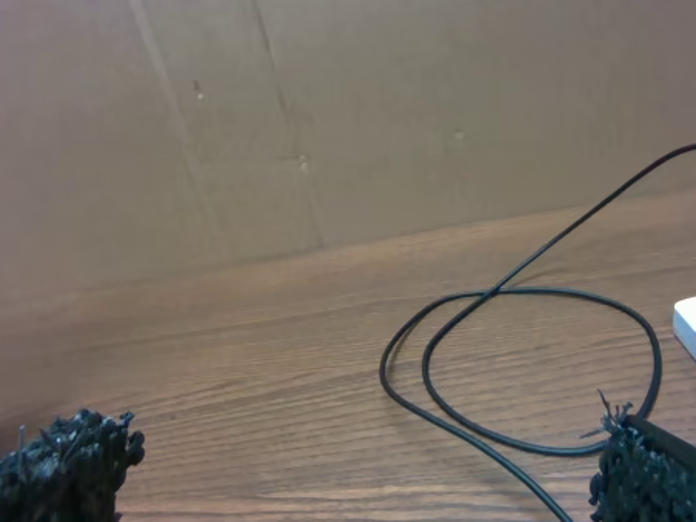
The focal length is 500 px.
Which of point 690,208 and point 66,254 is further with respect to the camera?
point 66,254

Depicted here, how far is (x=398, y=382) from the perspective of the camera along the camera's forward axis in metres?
0.390

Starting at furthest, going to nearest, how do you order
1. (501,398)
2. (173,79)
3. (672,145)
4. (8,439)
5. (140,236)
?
1. (140,236)
2. (173,79)
3. (672,145)
4. (8,439)
5. (501,398)

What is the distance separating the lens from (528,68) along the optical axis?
0.536 meters

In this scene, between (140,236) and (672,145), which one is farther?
(140,236)

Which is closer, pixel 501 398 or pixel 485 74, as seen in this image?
pixel 501 398

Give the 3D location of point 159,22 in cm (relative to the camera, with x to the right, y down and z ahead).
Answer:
(-21.6, -27.4, 57.7)

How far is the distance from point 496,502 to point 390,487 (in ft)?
0.210

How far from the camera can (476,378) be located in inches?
14.56

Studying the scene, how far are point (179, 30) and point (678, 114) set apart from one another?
570 millimetres

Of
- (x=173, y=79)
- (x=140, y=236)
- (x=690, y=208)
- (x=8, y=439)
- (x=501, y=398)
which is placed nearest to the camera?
(x=501, y=398)

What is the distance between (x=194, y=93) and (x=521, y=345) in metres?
0.472

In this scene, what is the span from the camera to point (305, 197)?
643 millimetres

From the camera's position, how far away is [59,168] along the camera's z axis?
678mm

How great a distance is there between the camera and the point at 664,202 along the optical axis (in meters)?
0.538

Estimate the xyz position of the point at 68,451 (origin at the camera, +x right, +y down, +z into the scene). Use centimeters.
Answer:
(-4.3, 2.9, 7.9)

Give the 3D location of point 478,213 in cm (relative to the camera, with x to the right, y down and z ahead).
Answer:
(16.3, -5.9, 61.6)

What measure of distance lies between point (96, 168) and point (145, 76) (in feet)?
0.486

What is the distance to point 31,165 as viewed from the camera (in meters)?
0.682

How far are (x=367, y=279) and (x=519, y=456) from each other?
0.949 feet

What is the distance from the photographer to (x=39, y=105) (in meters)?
0.643

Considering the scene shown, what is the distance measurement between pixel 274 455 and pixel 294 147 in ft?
1.247

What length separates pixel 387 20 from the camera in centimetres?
53.9
